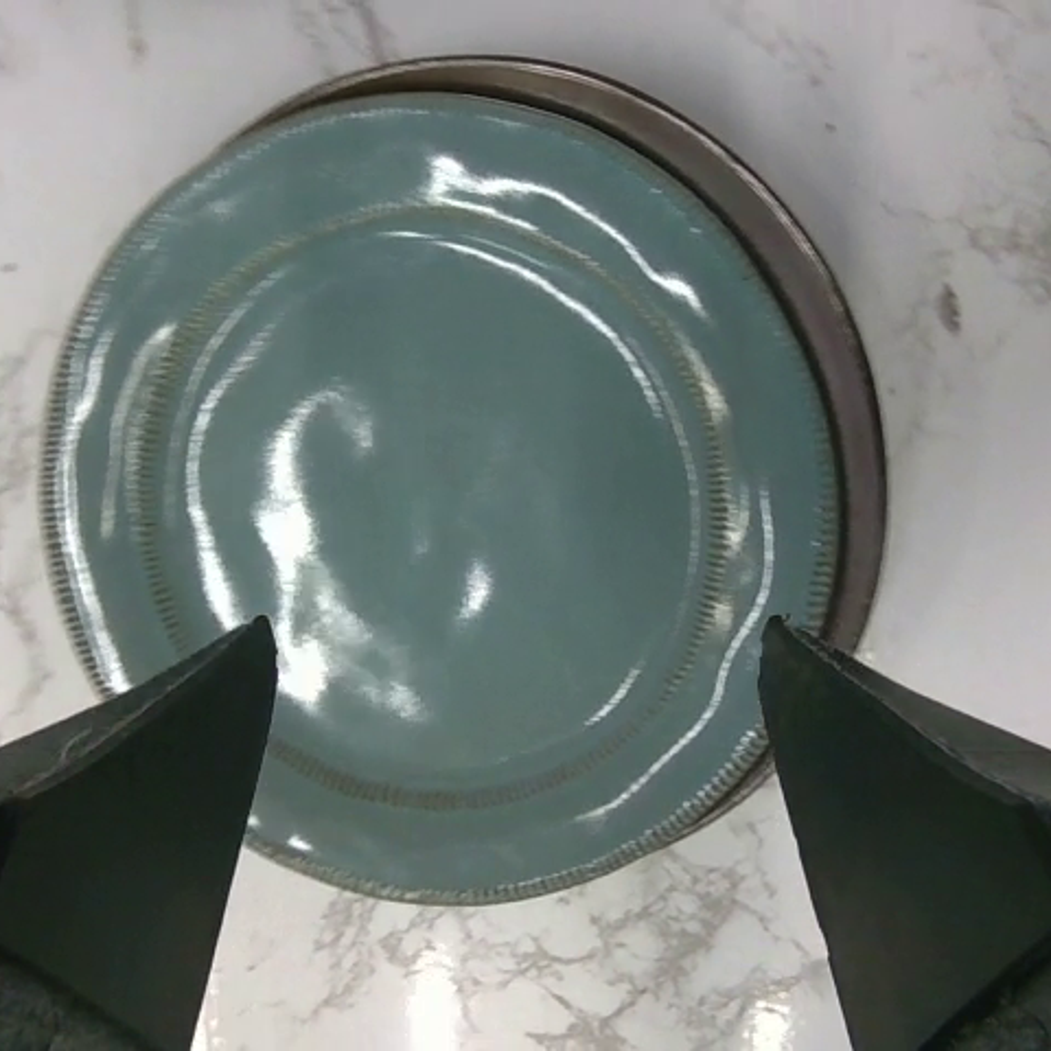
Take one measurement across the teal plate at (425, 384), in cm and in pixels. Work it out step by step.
Physical size ≈ 21.8 cm
Edge pixels: (158, 200), (733, 783)
Apparent size = √((733 − 158)² + (783 − 200)²) = 819 px
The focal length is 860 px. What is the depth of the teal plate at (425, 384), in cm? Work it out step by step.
Depth = focal length × physical size / apparent size = 860 × 21.8 / 819 = 22.9 cm
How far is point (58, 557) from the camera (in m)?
0.250
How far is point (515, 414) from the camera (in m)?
0.235
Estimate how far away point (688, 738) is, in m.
0.230
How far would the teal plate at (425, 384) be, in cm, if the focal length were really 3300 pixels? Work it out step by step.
Depth = focal length × physical size / apparent size = 3300 × 21.8 / 819 = 87.8 cm
